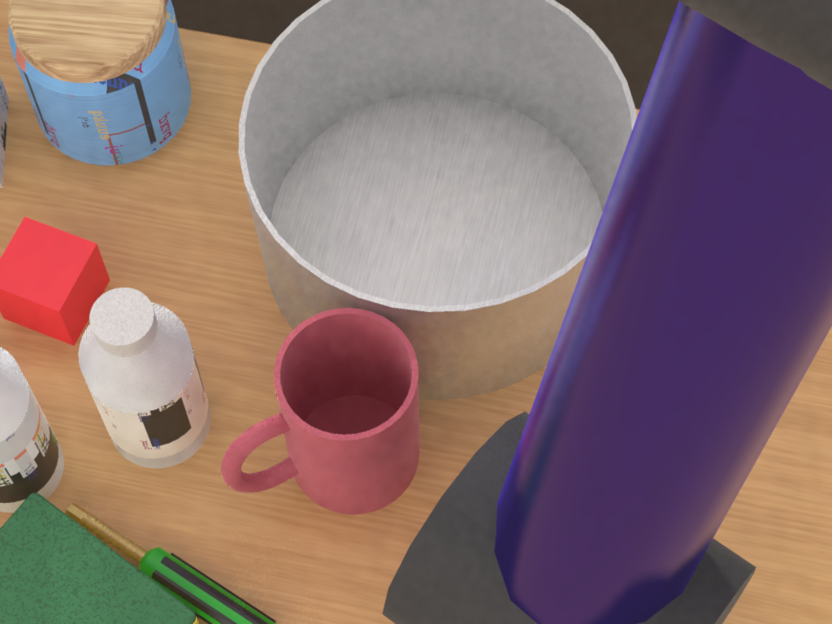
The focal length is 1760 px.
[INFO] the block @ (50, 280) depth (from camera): 0.92 metres.
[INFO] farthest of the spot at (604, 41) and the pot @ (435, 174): The spot at (604, 41).
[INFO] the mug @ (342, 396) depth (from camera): 0.94 metres.
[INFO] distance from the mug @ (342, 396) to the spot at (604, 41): 0.73 metres.
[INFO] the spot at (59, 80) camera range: 0.93 metres.
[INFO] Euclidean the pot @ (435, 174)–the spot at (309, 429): 0.23 metres.
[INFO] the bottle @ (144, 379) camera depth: 0.84 metres.
